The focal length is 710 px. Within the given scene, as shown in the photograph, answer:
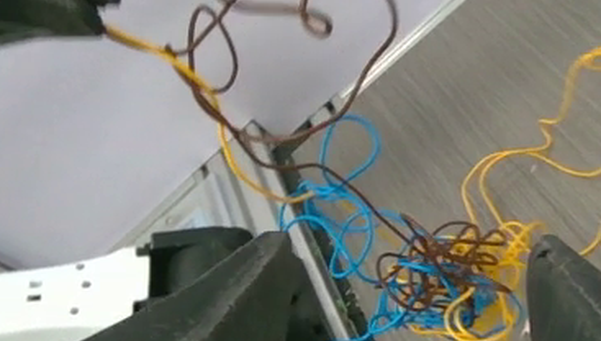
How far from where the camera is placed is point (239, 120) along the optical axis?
0.788 m

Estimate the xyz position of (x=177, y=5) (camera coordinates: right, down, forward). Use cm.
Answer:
(-11.3, -15.6, 69.6)

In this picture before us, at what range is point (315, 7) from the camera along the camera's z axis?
73.2cm

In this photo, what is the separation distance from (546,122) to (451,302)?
0.154 meters

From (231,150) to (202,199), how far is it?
0.204 ft

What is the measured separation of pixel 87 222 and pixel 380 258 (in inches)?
15.34

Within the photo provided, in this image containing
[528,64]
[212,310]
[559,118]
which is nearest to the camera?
[212,310]

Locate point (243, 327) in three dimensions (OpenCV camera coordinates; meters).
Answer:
(-0.008, 0.024, 0.111)

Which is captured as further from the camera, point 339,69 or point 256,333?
point 339,69

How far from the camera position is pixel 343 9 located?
2.432ft

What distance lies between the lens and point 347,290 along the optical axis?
1.851ft

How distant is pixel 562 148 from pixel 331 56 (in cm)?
33.6

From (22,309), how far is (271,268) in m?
0.362

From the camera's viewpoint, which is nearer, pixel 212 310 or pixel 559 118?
pixel 212 310

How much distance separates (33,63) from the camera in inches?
27.40

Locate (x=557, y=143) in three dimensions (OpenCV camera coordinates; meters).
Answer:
(0.188, -0.020, 0.496)

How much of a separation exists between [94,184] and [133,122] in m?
0.085

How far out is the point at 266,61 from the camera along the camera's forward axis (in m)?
0.753

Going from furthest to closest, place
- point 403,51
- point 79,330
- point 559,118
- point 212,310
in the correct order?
point 403,51
point 559,118
point 79,330
point 212,310

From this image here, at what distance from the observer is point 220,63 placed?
0.742 m

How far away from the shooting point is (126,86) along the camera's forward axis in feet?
2.401

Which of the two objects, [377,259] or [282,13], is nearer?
[377,259]

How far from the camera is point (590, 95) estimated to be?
0.498 m
